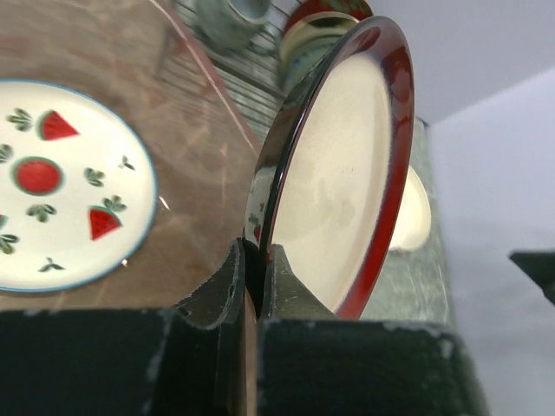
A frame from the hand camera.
Of the two, pixel (323, 240) and pixel (158, 247), the one nearest the camera is pixel (323, 240).
Of the two, pixel (498, 159) and pixel (210, 286), the one nearest the camera is pixel (210, 286).
Of the two, pixel (96, 31) and pixel (329, 179), the one nearest the camera is pixel (329, 179).
The camera sees pixel (237, 289) at a depth of 9 cm.
